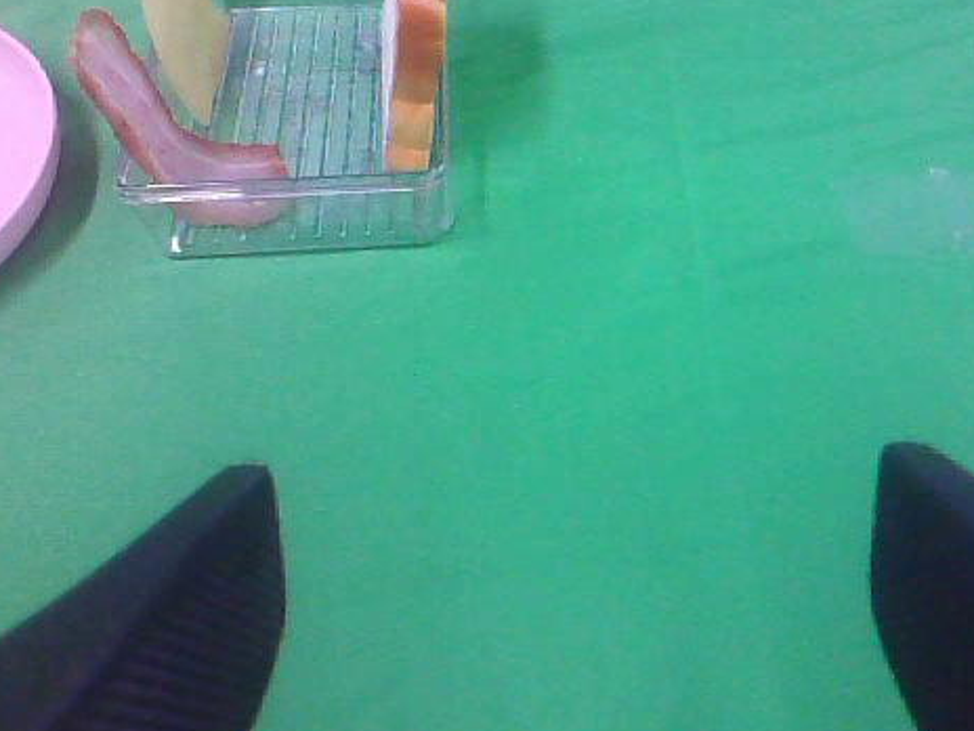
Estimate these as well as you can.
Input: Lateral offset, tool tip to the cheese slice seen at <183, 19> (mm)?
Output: Left: 172 millimeters.
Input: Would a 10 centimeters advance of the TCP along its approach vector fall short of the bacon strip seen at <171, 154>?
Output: Yes.
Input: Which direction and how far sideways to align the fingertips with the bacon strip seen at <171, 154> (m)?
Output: Left: 0.162 meters.
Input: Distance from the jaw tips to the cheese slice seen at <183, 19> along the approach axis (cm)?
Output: 41.0 centimeters.
